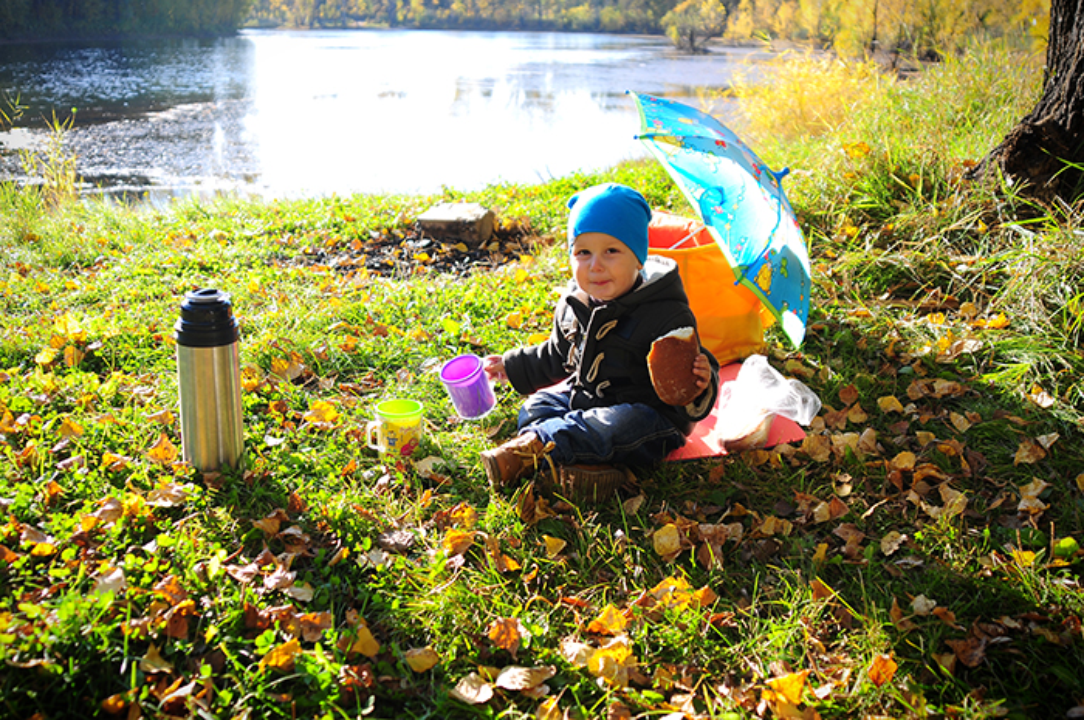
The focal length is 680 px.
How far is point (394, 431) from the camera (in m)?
2.945
